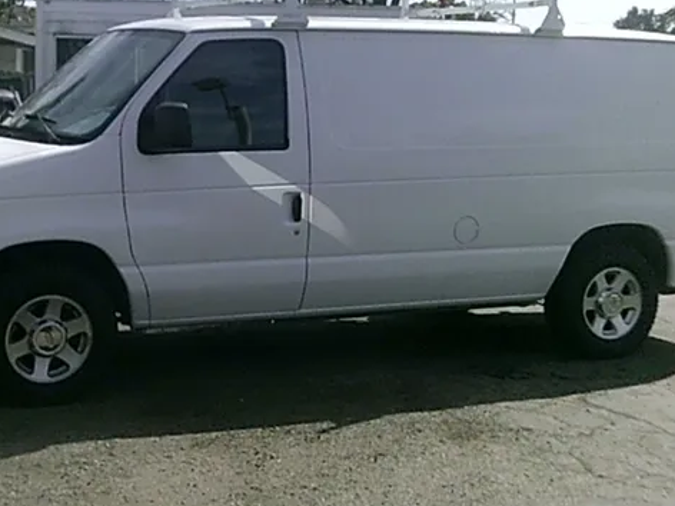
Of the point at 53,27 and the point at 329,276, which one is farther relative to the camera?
the point at 53,27

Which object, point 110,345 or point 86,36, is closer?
point 110,345

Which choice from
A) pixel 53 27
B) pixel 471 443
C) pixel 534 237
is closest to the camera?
pixel 471 443

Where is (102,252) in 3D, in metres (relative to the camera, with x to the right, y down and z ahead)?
(-1.29, 0.00, 6.85)

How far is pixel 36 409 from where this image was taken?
6.80 metres

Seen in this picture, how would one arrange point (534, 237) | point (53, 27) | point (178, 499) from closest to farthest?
point (178, 499) → point (534, 237) → point (53, 27)

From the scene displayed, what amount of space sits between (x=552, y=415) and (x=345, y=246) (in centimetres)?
154

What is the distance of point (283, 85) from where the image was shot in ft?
24.1

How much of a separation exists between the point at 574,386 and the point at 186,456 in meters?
2.81

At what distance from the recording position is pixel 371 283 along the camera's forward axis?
761 cm

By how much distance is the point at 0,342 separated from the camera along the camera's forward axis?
6.64 meters

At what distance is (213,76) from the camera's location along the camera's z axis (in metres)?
7.20

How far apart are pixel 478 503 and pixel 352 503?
1.88 ft

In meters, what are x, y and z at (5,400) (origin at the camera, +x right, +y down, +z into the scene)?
(-1.81, 0.81, 6.78)

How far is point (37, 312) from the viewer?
6.78 meters

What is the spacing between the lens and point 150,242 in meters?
6.93

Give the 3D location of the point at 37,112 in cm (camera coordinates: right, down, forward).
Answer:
(-180, -85, 748)

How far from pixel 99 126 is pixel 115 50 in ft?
2.86

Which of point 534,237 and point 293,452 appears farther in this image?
point 534,237

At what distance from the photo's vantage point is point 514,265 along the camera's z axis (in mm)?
8060

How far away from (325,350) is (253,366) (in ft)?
2.29

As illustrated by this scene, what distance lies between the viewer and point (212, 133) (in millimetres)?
7135

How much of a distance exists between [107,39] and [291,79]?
4.28 feet
